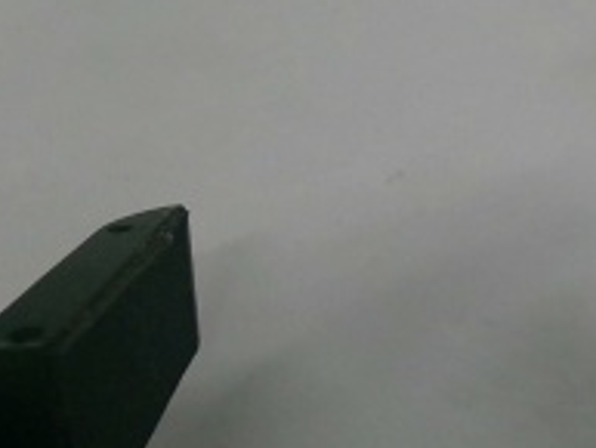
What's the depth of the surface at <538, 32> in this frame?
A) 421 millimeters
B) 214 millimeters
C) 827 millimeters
B) 214 millimeters
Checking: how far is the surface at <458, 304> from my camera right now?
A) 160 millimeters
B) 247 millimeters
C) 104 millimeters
A) 160 millimeters
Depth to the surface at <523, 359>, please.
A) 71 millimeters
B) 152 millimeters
B) 152 millimeters
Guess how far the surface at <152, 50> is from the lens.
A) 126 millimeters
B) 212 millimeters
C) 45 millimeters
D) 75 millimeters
B) 212 millimeters
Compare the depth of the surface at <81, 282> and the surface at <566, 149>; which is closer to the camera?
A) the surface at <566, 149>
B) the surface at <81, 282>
B) the surface at <81, 282>
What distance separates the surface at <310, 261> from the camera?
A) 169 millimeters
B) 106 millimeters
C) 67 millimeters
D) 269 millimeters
A) 169 millimeters
